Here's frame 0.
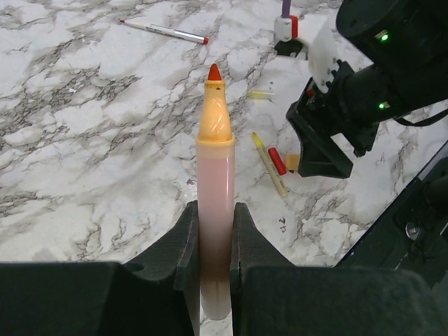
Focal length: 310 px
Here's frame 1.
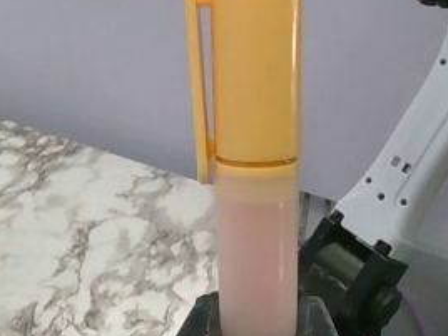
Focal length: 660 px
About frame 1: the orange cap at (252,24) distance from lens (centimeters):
10
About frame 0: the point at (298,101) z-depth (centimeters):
30
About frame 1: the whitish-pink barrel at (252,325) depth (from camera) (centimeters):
11
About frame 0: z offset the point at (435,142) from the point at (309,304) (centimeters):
53
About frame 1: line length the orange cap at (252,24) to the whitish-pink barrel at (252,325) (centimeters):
5
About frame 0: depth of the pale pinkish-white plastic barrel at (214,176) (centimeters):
11
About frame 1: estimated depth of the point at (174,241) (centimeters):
71
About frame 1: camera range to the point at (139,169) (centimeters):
83
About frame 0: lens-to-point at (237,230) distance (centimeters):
11
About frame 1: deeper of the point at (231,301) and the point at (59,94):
point at (59,94)
